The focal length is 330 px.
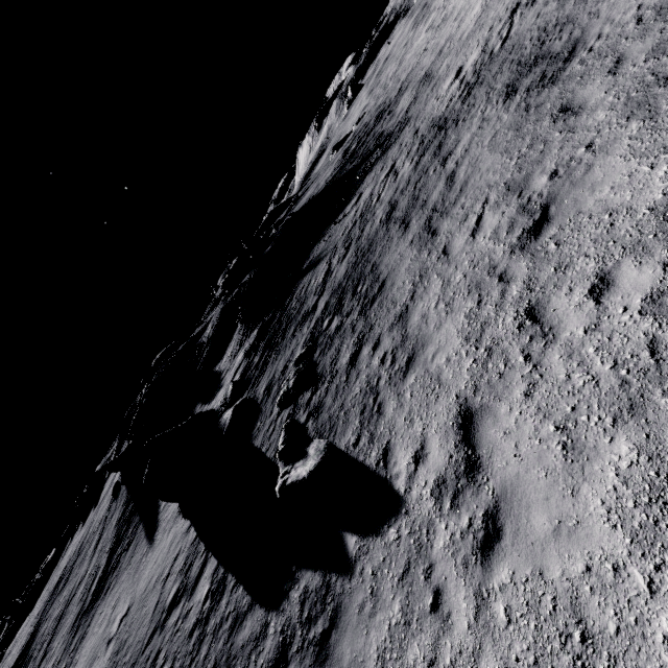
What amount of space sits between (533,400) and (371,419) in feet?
13.6

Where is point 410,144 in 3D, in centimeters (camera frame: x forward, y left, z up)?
(1770, -407, 1004)

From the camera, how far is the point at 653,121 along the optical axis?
5.66 metres

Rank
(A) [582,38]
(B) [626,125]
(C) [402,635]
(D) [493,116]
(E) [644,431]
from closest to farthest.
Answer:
1. (E) [644,431]
2. (C) [402,635]
3. (B) [626,125]
4. (A) [582,38]
5. (D) [493,116]

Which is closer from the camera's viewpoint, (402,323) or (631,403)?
(631,403)

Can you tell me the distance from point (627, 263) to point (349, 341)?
7928 mm

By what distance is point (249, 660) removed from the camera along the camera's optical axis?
25.0 feet

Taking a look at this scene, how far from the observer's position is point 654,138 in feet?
18.0

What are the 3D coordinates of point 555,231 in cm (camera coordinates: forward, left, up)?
(634, -421, 195)

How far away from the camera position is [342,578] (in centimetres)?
658

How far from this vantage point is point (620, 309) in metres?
4.63

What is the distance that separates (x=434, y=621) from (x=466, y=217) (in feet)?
29.4

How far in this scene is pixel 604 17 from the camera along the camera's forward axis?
841 centimetres

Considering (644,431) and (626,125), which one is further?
(626,125)

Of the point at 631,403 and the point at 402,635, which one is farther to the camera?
the point at 402,635

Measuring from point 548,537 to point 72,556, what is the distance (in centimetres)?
6880

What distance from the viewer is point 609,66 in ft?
24.1

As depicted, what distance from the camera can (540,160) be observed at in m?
7.80

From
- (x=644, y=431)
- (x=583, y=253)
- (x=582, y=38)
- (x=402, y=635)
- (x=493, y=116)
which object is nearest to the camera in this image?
(x=644, y=431)

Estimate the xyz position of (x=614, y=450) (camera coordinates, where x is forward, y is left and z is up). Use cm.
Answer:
(392, -329, -137)

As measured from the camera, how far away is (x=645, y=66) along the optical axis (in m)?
6.43

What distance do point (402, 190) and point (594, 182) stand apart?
9.72 m

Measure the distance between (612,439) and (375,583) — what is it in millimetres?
4501
